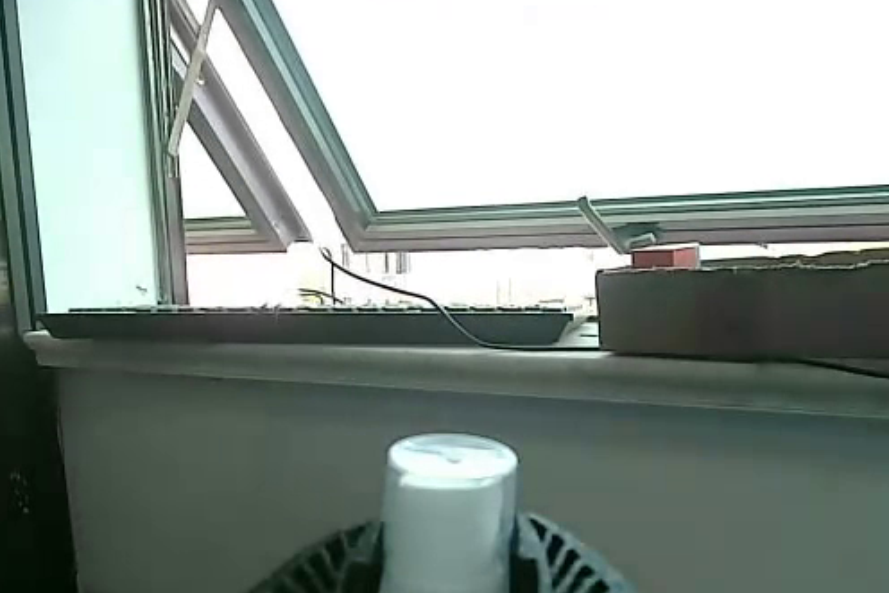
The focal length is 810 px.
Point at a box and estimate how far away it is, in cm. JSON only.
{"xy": [857, 301], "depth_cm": 42.6}
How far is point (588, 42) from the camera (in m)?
0.882
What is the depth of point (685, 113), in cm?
91.0
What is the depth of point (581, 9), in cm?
85.7
